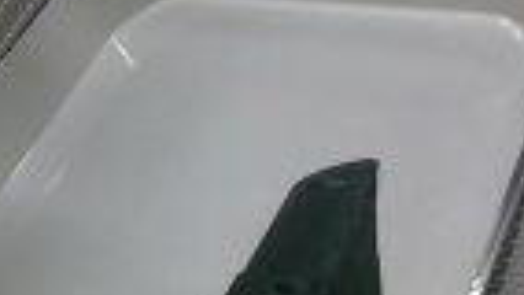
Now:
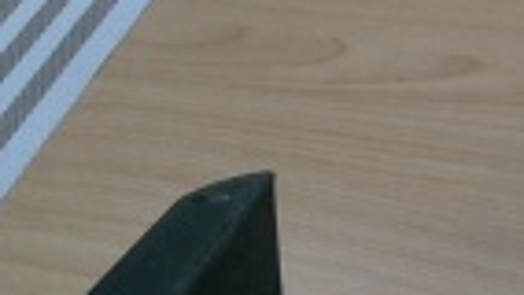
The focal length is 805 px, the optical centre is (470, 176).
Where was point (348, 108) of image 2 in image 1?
out of view
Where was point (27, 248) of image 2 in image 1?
out of view
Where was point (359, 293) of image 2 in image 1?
out of view
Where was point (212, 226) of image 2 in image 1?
on the gripper
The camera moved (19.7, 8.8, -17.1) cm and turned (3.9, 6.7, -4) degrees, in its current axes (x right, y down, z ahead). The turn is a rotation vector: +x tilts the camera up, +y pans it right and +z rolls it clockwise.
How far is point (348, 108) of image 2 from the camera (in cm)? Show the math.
Match in image 1: out of view, so can't triangulate
Estimated depth ≈ 26.2 cm
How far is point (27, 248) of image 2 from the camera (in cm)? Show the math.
Match in image 1: out of view, so can't triangulate
Estimated depth ≈ 24.7 cm
